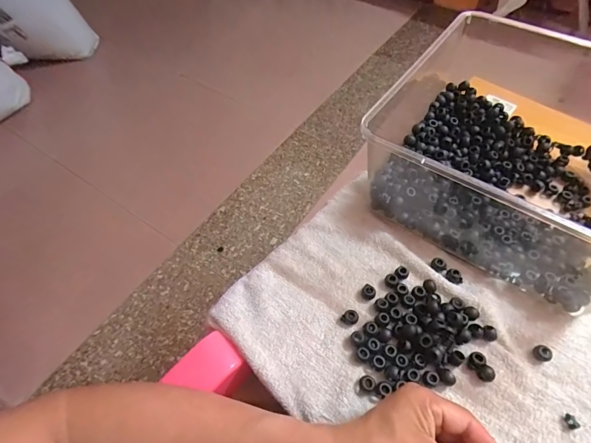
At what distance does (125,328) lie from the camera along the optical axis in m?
0.874

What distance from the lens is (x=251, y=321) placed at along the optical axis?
0.380 metres

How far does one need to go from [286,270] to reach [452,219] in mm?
206

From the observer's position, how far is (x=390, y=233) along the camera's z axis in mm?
434

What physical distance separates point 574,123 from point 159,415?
0.665 m

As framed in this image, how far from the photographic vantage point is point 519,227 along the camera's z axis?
424 mm

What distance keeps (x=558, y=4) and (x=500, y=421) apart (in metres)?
1.920

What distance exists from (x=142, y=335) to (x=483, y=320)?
0.784 m

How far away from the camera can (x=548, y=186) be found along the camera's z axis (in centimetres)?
47.1

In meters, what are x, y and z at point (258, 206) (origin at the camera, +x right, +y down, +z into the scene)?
(-0.117, -0.047, 1.105)

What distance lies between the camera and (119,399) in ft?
0.920

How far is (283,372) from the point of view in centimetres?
35.0

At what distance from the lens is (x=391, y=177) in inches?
16.91

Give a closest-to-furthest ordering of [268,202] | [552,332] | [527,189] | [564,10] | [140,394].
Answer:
1. [140,394]
2. [552,332]
3. [527,189]
4. [268,202]
5. [564,10]

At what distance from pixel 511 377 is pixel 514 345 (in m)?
0.034

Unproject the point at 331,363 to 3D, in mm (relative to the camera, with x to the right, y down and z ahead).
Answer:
(37, 145, 355)

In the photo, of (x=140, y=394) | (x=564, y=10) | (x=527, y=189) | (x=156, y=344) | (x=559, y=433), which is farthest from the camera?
(x=564, y=10)

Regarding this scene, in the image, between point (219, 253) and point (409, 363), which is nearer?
point (409, 363)

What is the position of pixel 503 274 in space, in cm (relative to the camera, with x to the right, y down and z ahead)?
(22.8, 5.8, 38.3)

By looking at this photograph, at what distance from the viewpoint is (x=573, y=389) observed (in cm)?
33.8

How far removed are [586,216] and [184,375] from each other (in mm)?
516

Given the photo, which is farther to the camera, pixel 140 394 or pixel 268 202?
pixel 268 202

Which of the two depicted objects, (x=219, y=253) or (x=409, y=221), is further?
(x=219, y=253)
